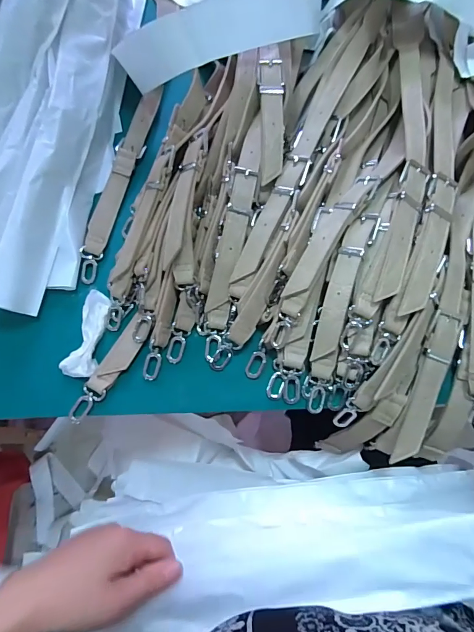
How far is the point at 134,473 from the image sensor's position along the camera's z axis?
19.98 inches

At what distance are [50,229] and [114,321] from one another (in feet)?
0.426

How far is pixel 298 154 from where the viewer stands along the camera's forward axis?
1.442 feet

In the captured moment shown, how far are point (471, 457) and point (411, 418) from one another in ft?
2.789

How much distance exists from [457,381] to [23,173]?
51.8 cm

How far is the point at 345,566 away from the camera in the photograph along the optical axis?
12.87 inches

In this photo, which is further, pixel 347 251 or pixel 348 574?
pixel 347 251

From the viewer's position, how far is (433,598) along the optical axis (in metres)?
0.311

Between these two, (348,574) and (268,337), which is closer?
(348,574)

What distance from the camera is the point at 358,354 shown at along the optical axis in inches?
14.81

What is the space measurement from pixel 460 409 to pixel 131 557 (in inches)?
13.38

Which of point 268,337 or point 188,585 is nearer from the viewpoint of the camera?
point 188,585

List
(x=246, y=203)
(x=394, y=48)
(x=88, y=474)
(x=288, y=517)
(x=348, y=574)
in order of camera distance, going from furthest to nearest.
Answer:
1. (x=88, y=474)
2. (x=394, y=48)
3. (x=246, y=203)
4. (x=288, y=517)
5. (x=348, y=574)

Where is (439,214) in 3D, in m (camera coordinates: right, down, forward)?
(0.208, -0.105, 0.380)

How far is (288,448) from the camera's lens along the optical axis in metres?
0.601

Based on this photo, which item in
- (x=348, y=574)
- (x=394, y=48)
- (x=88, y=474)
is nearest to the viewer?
(x=348, y=574)

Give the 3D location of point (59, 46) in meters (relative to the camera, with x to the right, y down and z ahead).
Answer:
(-0.218, -0.330, 0.463)

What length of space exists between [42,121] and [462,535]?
0.587m

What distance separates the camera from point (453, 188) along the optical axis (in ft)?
1.299

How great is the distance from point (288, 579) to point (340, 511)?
0.081m

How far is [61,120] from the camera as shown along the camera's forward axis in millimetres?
439

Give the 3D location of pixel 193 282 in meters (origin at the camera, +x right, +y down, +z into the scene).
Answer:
(-0.046, -0.036, 0.405)

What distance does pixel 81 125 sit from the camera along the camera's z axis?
457 mm
